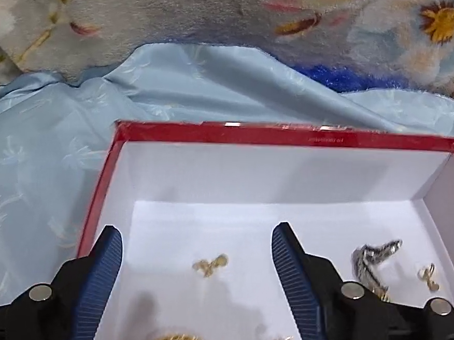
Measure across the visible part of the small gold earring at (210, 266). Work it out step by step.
Physical size ≈ 2.6 cm
Edges: (197, 271), (228, 260)
Size in the image = √((228 - 197)² + (271 - 260)²) = 33 px
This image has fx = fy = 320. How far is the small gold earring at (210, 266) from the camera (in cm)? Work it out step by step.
Depth = focal length · physical size / size in the image = 320 · 2.6 / 33 = 25.2 cm
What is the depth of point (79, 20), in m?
0.35
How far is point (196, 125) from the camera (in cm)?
23.3
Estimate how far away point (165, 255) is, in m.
0.24
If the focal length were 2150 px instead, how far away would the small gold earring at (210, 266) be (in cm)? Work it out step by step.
Depth = focal length · physical size / size in the image = 2150 · 2.6 / 33 = 169.4 cm
